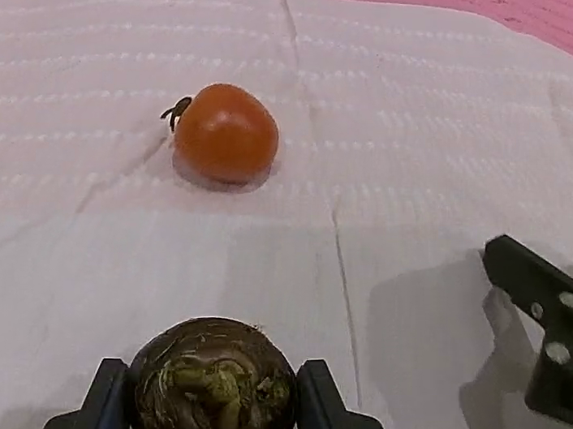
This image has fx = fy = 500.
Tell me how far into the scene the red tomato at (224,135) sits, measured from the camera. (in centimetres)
15.8 cm.
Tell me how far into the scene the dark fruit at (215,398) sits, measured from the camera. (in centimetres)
10.1 cm.
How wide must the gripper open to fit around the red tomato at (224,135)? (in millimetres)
34 mm.
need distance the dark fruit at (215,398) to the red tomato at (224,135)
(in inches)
3.5 in.
